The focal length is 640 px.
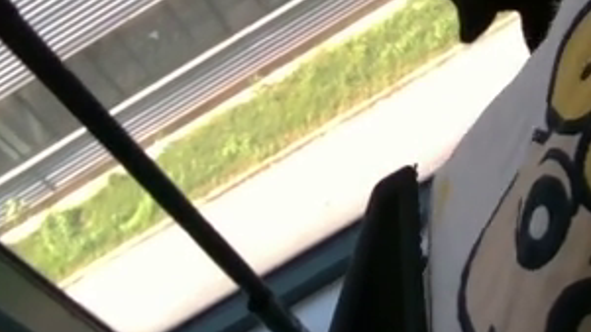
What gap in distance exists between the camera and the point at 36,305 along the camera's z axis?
45.25 inches

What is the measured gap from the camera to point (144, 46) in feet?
3.716

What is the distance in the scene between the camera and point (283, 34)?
3.928 feet

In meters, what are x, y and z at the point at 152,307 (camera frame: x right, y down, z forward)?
(-0.302, 0.302, 1.391)

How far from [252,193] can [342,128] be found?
0.232 metres

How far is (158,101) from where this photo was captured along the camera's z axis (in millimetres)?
1190

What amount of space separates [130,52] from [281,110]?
296 millimetres

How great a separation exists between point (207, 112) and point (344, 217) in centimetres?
35.6

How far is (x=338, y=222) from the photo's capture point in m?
1.334

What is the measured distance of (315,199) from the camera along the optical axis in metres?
1.365

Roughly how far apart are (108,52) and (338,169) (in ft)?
1.642

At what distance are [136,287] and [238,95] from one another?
47.1 centimetres

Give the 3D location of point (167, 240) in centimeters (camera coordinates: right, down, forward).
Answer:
(-26.0, 15.5, 135.3)

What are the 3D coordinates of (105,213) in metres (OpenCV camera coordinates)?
(-0.363, 0.093, 1.280)

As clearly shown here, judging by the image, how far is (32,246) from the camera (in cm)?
128.0

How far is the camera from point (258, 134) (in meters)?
1.280

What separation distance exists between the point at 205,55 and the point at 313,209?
0.394m

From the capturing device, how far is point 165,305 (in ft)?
4.581
